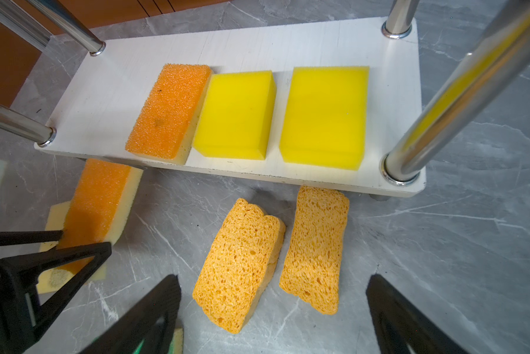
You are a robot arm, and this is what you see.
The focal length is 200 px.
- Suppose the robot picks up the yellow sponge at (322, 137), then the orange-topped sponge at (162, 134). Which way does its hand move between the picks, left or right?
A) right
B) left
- B)
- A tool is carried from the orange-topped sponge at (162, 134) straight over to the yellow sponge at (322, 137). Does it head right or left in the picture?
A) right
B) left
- A)
